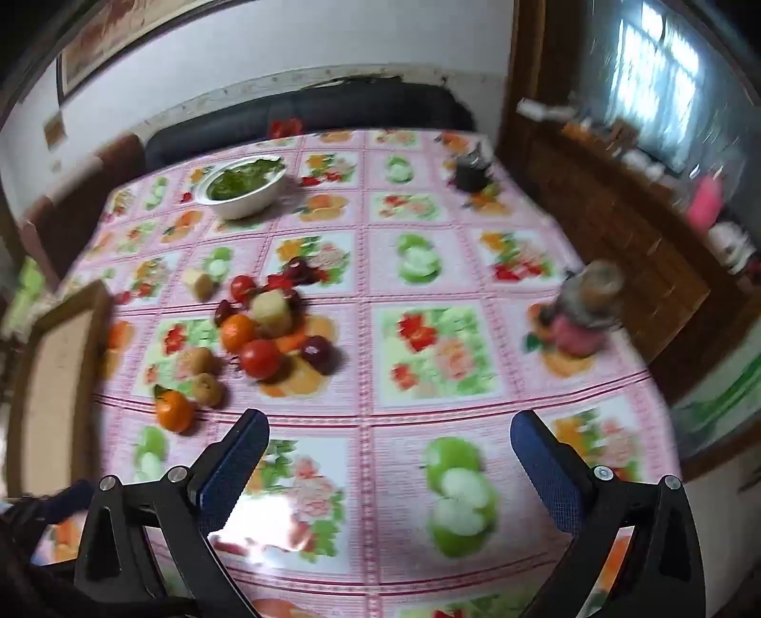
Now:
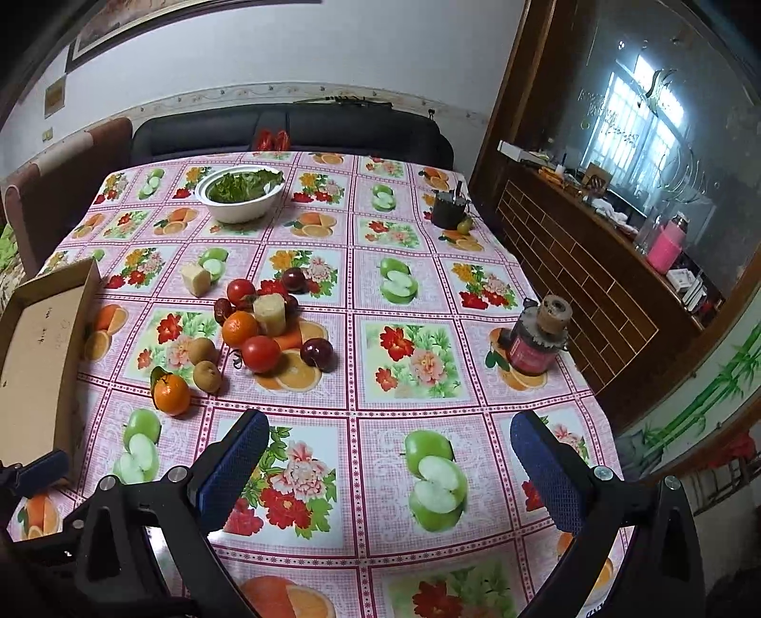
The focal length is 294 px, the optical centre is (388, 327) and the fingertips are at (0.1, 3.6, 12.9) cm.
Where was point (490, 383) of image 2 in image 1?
[527, 373]
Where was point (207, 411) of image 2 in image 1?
[211, 426]
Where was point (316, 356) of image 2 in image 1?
[314, 358]
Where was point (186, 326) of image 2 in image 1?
[191, 335]
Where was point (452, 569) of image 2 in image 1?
[472, 597]
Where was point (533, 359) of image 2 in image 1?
[578, 339]
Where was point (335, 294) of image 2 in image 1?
[346, 282]
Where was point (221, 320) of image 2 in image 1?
[220, 325]
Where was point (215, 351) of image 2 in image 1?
[217, 360]
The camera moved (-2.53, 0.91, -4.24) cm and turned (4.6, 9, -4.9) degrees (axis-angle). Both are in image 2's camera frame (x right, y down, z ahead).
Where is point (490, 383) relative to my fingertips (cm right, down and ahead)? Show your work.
In image 1: (527, 373)
Lens distortion: small
Corrected for the turn = (527, 373) rotated by (-4.6, -9, 4.9) degrees = (471, 404)
Parallax in y = 404 - 383 = 21 px
Pixels from centre = 404 - 327 = 77 px
Depth = (focal length · move down - pixels from centre · move ahead) / parallax = (294 · 0.91 - 77 · (-4.24)) / 21 = (267.54 - (-326.48)) / 21 = 594.02 / 21 = 28.3 cm
Right of the camera ≈ 10.4 cm
Down from the camera ≈ 5.8 cm
Offset = (right, down, depth) - fingertips = (10.4, 5.8, 28.3) - (0.1, 3.6, 12.9) = (10.3, 2.2, 15.4) cm
Would closing now pinch that exact spot? no
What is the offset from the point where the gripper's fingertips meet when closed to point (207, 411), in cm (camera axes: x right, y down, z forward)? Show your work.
In image 1: (211, 426)
Lens distortion: too large to triangulate
Depth by eye ≈ 20.4 cm
Right of the camera ≈ -15.1 cm
Down from the camera ≈ 7.1 cm
Offset = (right, down, depth) - fingertips = (-15.1, 7.1, 20.4) - (0.1, 3.6, 12.9) = (-15.2, 3.5, 7.5) cm
Would closing now pinch that exact spot? no
